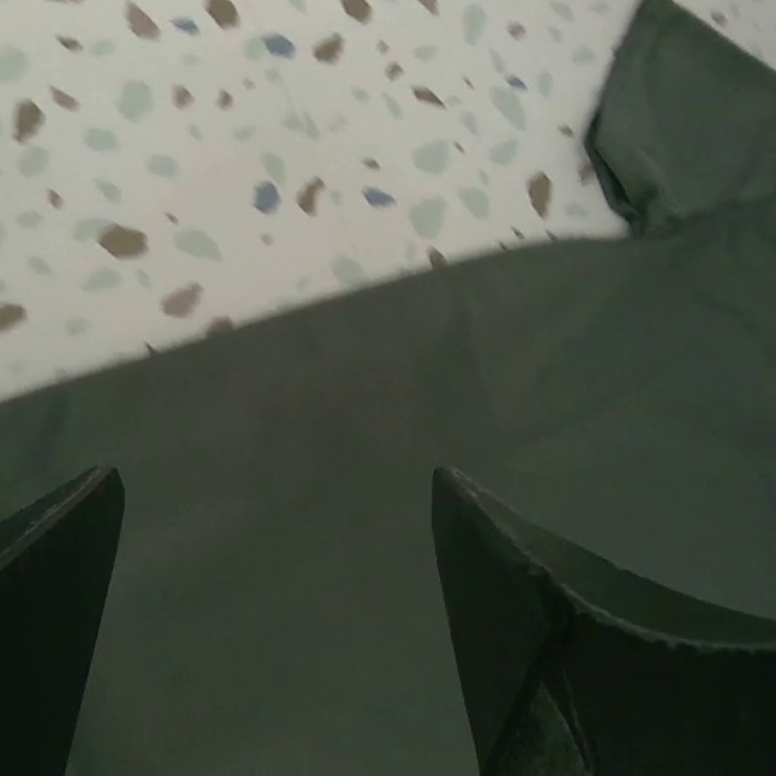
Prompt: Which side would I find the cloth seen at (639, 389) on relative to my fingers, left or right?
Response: right

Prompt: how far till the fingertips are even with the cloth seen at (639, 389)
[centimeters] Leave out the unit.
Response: 14.6

